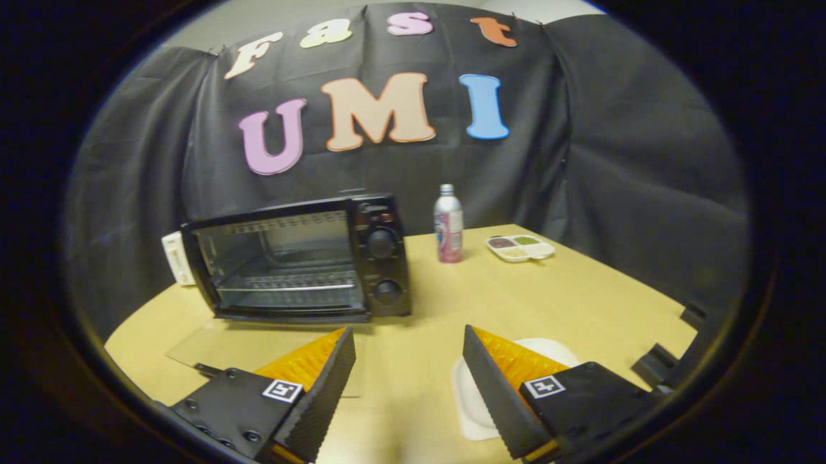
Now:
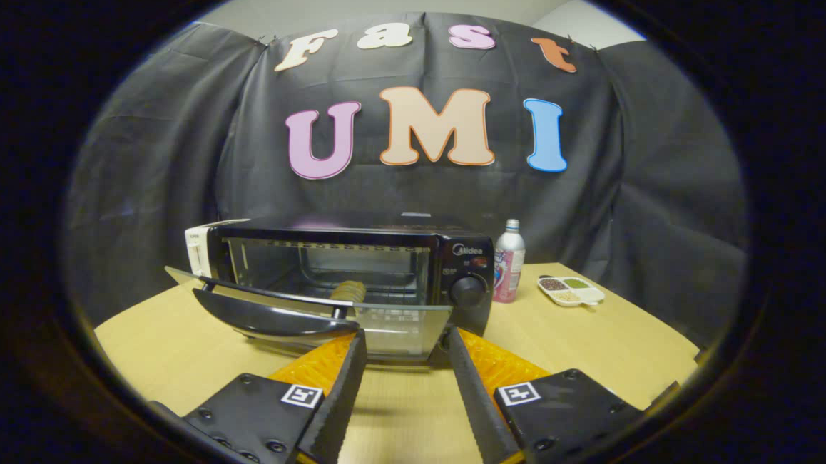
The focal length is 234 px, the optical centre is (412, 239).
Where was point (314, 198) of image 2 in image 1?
[273, 192]
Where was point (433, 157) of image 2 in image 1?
[376, 139]
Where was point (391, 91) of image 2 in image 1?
[331, 84]
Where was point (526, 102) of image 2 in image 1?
[462, 78]
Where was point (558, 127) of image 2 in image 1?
[497, 98]
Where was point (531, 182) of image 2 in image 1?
[474, 151]
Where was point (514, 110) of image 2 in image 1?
[451, 86]
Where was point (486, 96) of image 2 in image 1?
[422, 77]
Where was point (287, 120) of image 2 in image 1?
[240, 124]
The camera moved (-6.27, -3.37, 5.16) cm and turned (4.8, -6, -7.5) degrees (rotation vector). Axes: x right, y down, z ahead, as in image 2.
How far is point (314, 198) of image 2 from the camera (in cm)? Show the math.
In image 1: (273, 192)
Lens distortion: too large to triangulate
Estimated depth ≈ 70.7 cm
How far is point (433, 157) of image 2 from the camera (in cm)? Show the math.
In image 1: (376, 139)
Lens distortion: too large to triangulate
Estimated depth ≈ 65.9 cm
